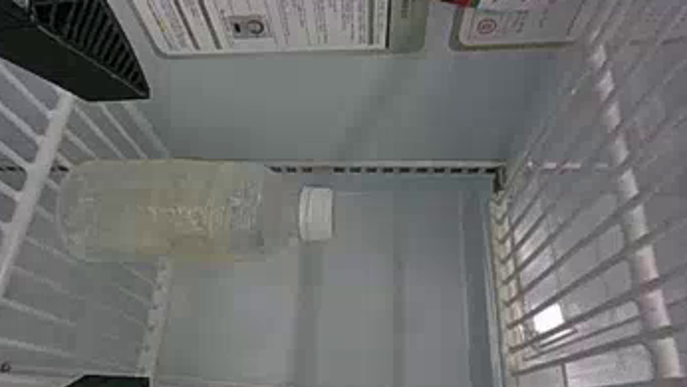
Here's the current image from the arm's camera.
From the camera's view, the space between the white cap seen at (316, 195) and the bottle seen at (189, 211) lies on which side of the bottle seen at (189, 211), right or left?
Right.
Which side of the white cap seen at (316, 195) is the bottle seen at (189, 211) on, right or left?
Left.
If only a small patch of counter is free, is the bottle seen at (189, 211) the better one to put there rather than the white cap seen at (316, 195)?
No.
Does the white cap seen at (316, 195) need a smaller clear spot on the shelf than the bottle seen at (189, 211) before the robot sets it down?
Yes.
